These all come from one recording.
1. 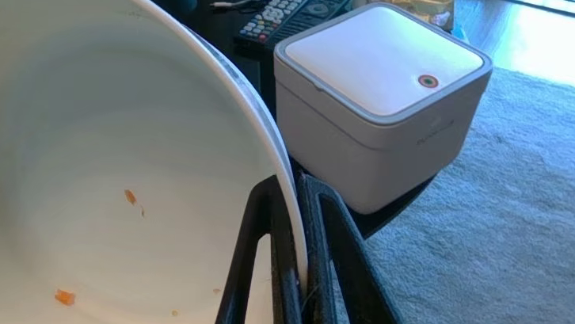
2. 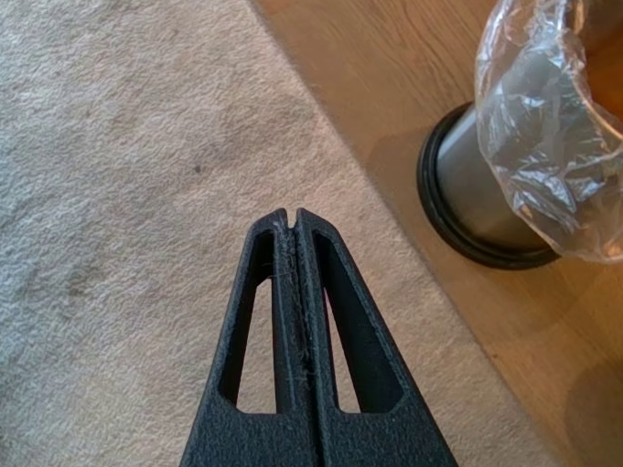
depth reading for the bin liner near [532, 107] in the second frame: 20.6 inches
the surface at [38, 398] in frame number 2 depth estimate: 25.2 inches
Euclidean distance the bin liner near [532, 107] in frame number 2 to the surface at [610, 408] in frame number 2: 16.9 inches
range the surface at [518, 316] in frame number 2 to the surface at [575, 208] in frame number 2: 11.6 inches
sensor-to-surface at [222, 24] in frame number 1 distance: 30.3 inches
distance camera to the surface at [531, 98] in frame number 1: 55.0 inches
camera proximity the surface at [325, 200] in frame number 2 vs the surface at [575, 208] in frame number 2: The surface at [575, 208] in frame number 2
